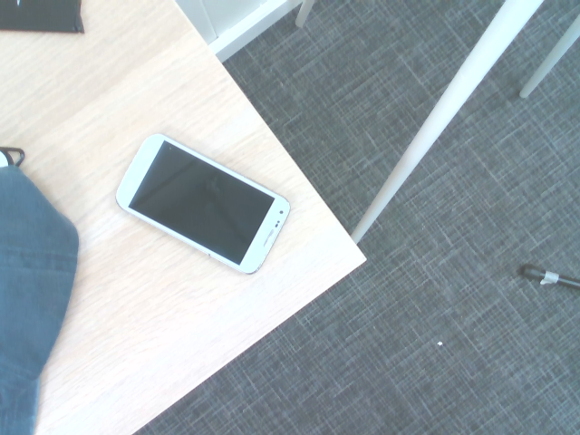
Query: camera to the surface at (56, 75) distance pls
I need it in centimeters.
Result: 44.1 cm.
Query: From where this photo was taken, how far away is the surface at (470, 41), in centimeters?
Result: 127.1 cm.
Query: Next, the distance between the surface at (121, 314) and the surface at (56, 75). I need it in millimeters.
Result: 197 mm.
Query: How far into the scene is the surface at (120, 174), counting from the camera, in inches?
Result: 17.0 in.
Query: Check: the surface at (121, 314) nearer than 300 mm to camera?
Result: No.
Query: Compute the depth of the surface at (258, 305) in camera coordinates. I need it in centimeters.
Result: 42.1 cm.
